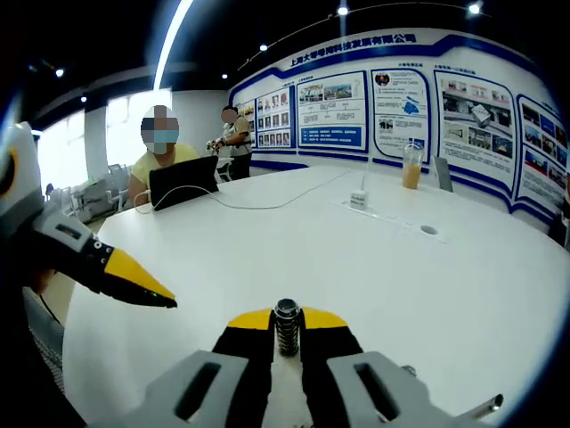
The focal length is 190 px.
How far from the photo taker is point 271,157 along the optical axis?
3412mm

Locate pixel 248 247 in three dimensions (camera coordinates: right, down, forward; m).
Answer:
(-0.059, 0.040, 0.271)

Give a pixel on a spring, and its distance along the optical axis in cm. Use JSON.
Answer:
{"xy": [285, 334], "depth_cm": 10.5}

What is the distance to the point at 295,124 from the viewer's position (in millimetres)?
2693

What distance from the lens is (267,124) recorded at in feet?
10.394

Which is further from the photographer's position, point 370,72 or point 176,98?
point 176,98

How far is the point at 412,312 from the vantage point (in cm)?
14.2

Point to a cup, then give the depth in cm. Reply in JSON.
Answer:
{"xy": [410, 166], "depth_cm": 58.3}

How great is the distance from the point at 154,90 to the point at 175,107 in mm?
744

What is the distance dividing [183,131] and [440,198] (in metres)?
4.777

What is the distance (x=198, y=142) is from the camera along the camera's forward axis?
393.6 centimetres

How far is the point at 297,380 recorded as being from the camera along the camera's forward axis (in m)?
0.098

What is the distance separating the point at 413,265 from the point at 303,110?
2843 mm

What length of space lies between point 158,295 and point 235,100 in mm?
4854

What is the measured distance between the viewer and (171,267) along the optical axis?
0.218 m

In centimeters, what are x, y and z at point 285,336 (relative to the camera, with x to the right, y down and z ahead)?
(-0.2, 7.6, 10.6)

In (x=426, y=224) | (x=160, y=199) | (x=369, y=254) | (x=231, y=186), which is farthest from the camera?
(x=231, y=186)

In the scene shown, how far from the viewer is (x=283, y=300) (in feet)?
0.347

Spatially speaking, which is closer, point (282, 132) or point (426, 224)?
point (426, 224)
